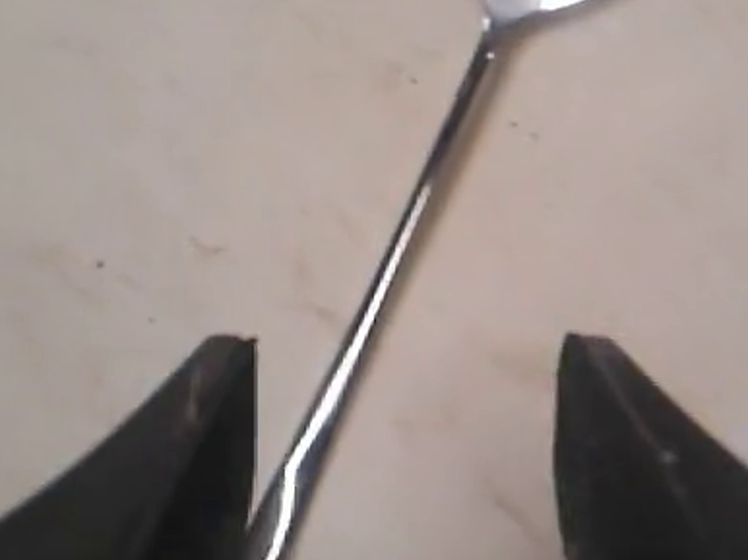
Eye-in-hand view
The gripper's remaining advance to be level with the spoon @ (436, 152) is 9 centimetres.
